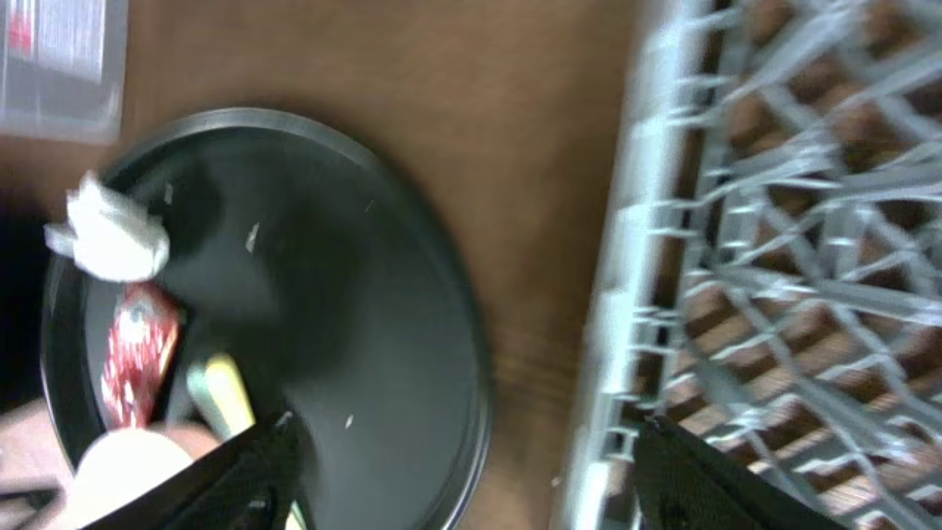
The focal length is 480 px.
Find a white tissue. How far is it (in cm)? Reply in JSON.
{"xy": [115, 242], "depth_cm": 32.6}
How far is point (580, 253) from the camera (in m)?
0.296
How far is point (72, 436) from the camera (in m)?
0.380
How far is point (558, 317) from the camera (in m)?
0.301
